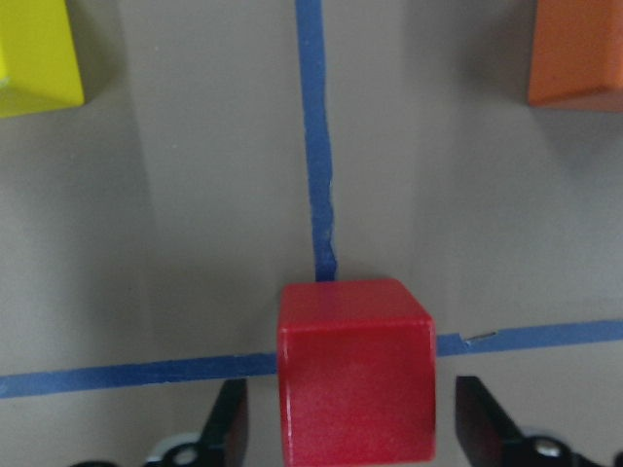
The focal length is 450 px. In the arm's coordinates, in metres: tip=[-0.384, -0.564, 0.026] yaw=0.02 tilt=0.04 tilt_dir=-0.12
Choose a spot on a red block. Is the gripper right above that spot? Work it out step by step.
Red block: pixel (355, 352)
Spot straight below the gripper: (349, 397)
Error right in the image ≈ 0.000 m
Error up in the image ≈ 0.023 m
Image right, in the arm's axes = (cos(yaw), sin(yaw)) = (cos(0.02), sin(0.02)) = (1.000, 0.020)
Image up, in the arm's axes = (-sin(yaw), cos(yaw)) = (-0.020, 1.000)
Move = error right · image right + error up · image up = 0.000 · (1.000, 0.020) + 0.023 · (-0.020, 1.000) = (0.000, 0.023) m
Target = tip + move = (-0.384, -0.564) + (0.000, 0.023) = (-0.384, -0.541) m
Length of the move = √(0.000² + 0.023²) = 0.023 m
Lined up (within 0.02 m)? 0.023 ≥ 0.02, so no
